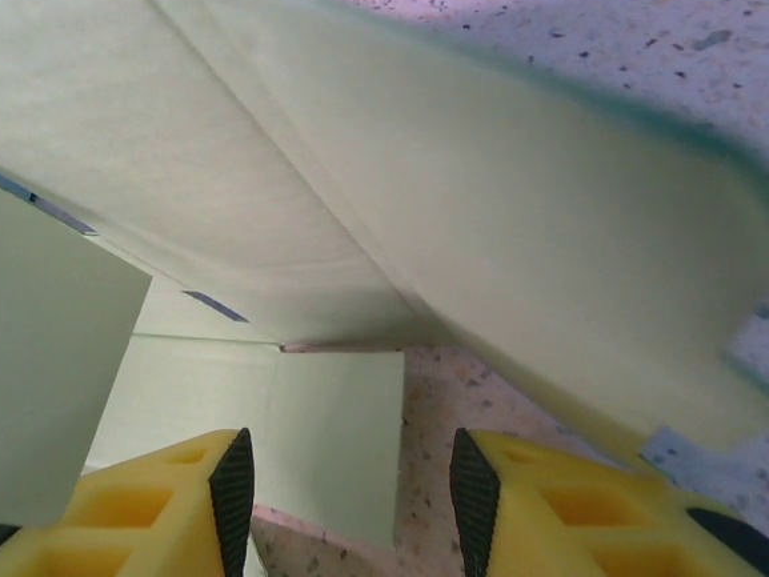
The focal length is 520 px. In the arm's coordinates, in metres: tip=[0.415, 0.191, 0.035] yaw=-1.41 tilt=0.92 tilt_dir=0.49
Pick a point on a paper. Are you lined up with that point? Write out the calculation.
Paper: pixel (27, 311)
Where the gripper would land if lowered straight down: (392, 459)
Gap right in the picture ≈ -0.021 m
Gap up in the picture ≈ 0.015 m
Picture right, in the arm's axes = (cos(yaw), sin(yaw)) = (cos(-1.41), sin(-1.41)) = (0.160, -0.987)
Picture up, in the arm's axes = (-sin(yaw), cos(yaw)) = (0.987, 0.160)
Move = gap right × picture right + gap up × picture up = -0.021 × (0.160, -0.987) + 0.015 × (0.987, 0.160) = (0.011, 0.023) m
New position = tip + move = (0.415, 0.191) + (0.011, 0.023) = (0.426, 0.214) m
Length of the move = √(0.011² + 0.023²) = 0.025 m
Lined up (within 0.02 m)? 0.025 ≥ 0.02, so no
